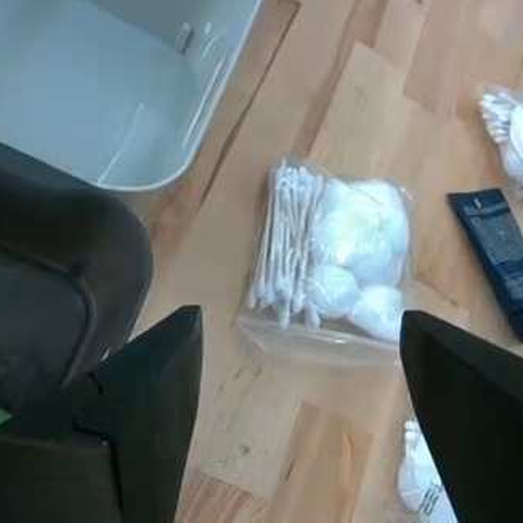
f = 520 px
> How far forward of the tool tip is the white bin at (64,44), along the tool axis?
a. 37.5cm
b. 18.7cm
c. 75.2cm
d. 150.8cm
b.
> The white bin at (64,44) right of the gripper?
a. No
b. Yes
a.
